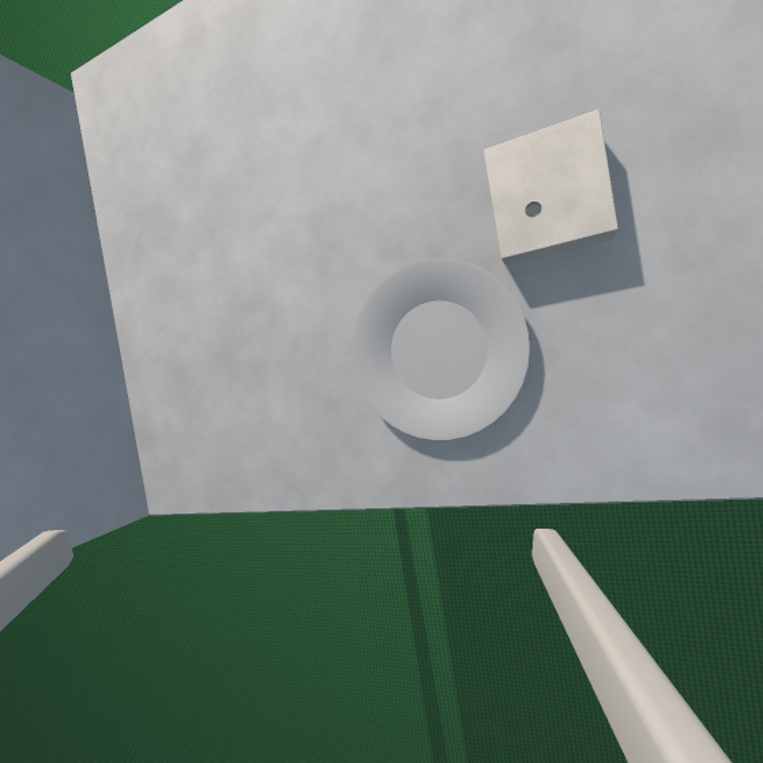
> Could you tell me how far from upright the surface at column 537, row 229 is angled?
90°.
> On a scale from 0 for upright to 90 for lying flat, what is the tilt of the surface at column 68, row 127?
0°.
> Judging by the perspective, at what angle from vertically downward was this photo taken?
22°.
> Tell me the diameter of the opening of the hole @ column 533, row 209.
0.4 in.
